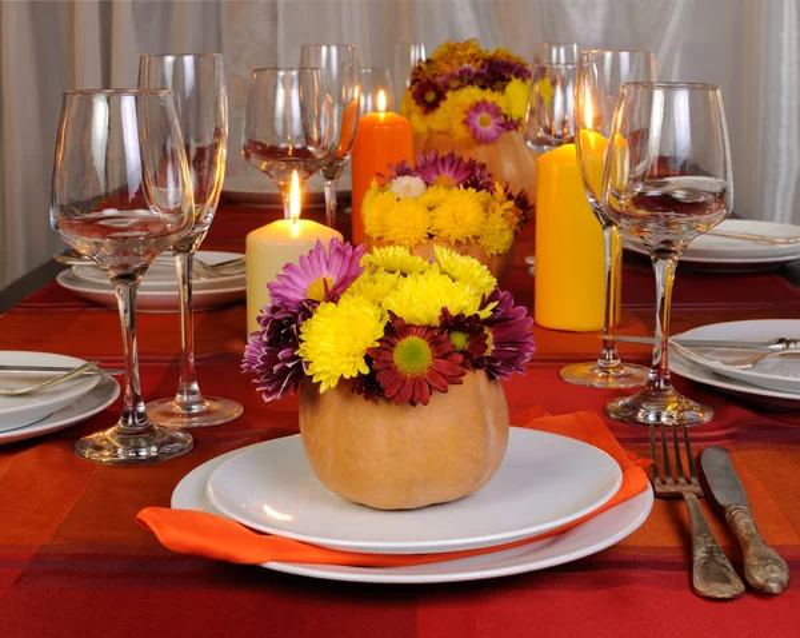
Please report the distance between the lens and the wine glass located at 124,228. I need it in centimetres. A rough figure will do.
Answer:
It's 115 cm away.
Compare the depth of the silver knife located at 718,343 and the white dinner plate located at 451,569; which is closer to the camera?
Answer:
Pretty sure it's the white dinner plate.
How far off is the spot at 122,490 from whoever took this picture? I need it in centimetres. A rough figure will do.
Answer:
It's 111 cm away.
Depth reading at the folded napkin located at 288,550? I need it in centimetres. A rough figure will do.
Answer:
Approximately 94 cm.
